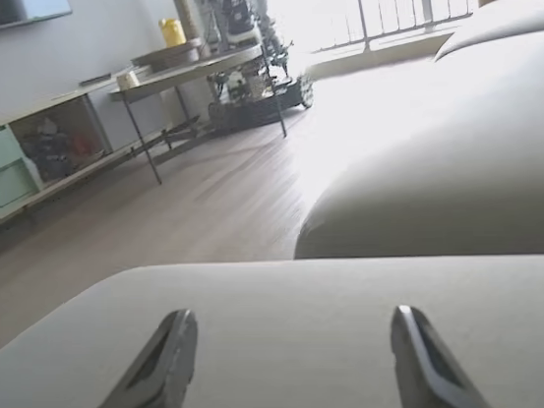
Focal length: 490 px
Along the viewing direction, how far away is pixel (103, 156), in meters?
2.697 meters.

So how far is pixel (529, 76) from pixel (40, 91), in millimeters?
2545 millimeters.

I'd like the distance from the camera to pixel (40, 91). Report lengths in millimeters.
2775 millimeters.

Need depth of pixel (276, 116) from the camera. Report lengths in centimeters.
308.7 centimeters.

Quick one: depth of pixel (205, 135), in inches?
127.0 inches.

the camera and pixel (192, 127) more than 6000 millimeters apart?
No.

